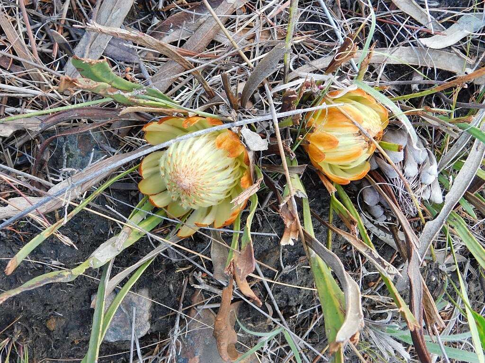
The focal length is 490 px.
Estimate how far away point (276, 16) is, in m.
0.328
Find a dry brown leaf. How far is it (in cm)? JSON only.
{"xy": [152, 45], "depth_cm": 25.9}
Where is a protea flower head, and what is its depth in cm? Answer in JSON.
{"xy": [195, 173], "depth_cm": 26.0}
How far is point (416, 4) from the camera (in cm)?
33.2
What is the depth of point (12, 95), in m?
0.307
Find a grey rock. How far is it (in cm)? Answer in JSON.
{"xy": [123, 319], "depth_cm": 31.9}
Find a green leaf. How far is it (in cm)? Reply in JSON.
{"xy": [384, 279], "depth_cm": 26.1}
